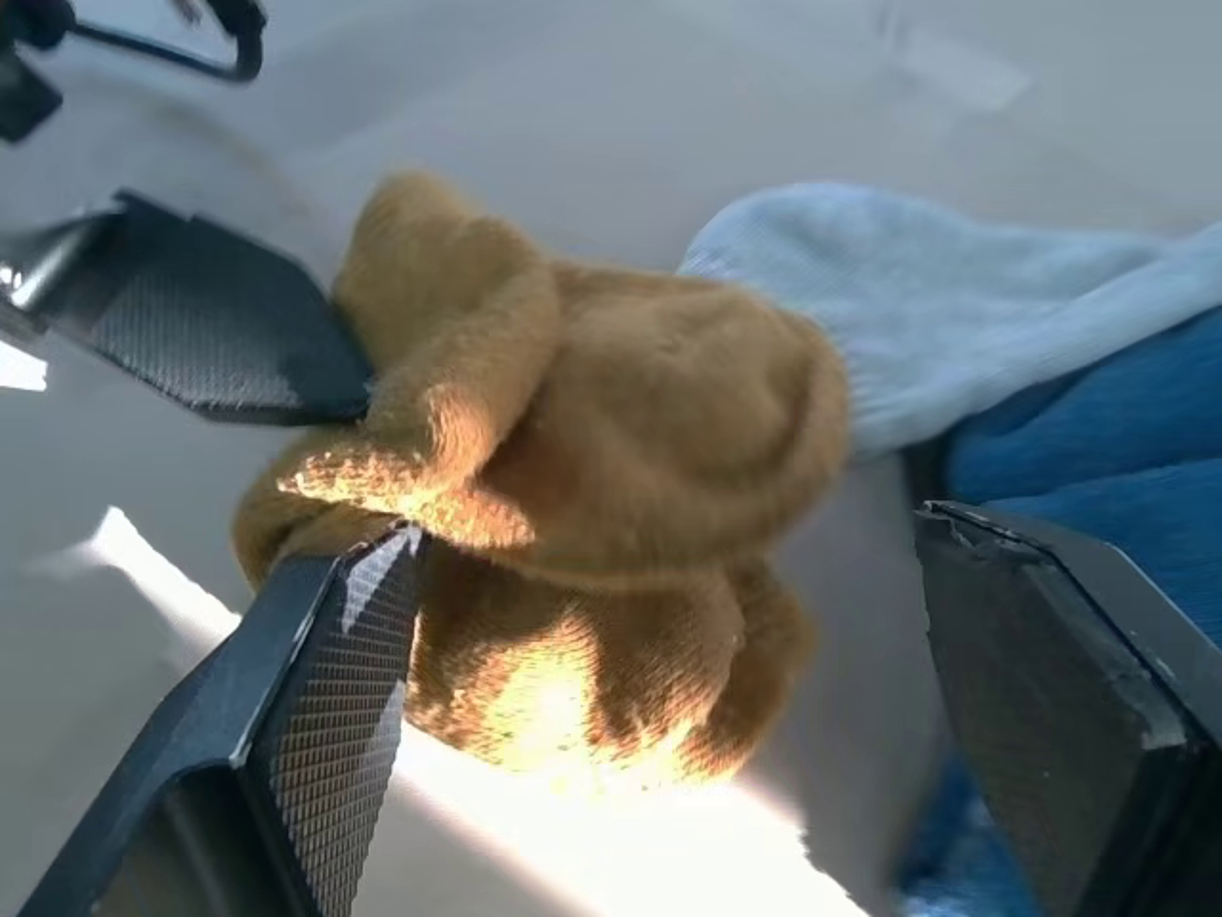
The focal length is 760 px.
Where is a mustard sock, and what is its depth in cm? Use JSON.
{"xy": [571, 497], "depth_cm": 9.1}
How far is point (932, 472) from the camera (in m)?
0.174
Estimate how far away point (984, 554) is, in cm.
8.2
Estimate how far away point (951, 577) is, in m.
0.091
